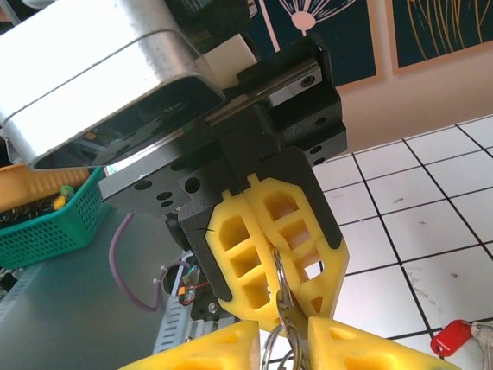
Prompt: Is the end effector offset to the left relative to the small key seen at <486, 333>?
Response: yes

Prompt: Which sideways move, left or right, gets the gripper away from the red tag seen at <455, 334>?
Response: left

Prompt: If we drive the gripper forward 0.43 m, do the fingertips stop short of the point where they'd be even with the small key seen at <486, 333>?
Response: no

